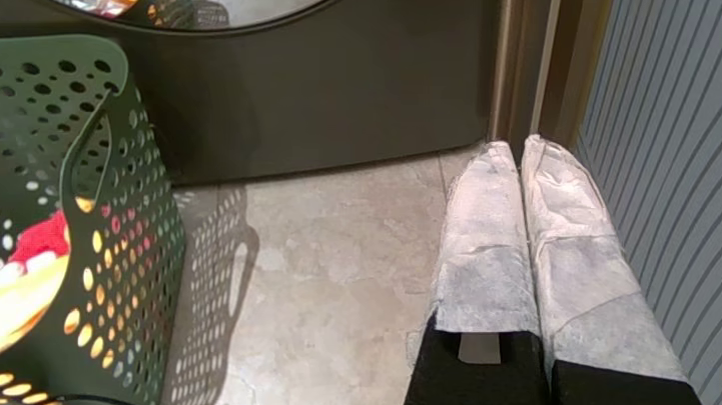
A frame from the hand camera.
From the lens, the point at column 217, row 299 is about 0.91m away.
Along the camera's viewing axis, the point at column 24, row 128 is 0.86m out.
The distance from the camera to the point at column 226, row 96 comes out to 0.87m.
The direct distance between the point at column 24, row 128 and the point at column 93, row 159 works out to 0.26m.
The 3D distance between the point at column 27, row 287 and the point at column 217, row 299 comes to 0.23m.
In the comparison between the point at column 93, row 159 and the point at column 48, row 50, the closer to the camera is the point at column 93, row 159.
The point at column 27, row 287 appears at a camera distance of 0.75m.
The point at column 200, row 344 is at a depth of 0.87m.
